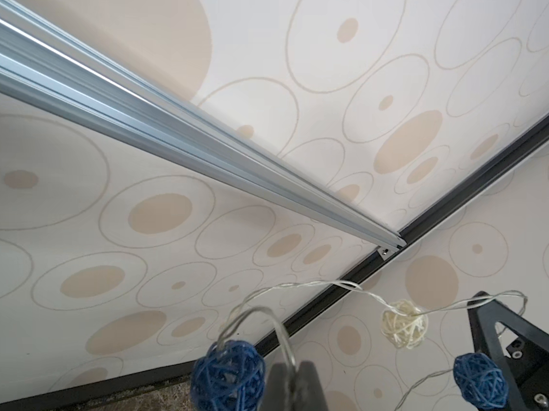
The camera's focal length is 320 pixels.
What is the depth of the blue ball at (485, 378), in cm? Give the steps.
Real size ≈ 2.6 cm
Opposite edges: (460, 390), (502, 372)
Apparent size = √((502 - 460)² + (390 - 372)²) = 46 px
Distance from the camera = focal length × real size / apparent size = 320 × 2.6 / 46 = 18.1 cm
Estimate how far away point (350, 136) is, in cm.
35.8
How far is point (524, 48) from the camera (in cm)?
39.5
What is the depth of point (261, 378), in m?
0.131
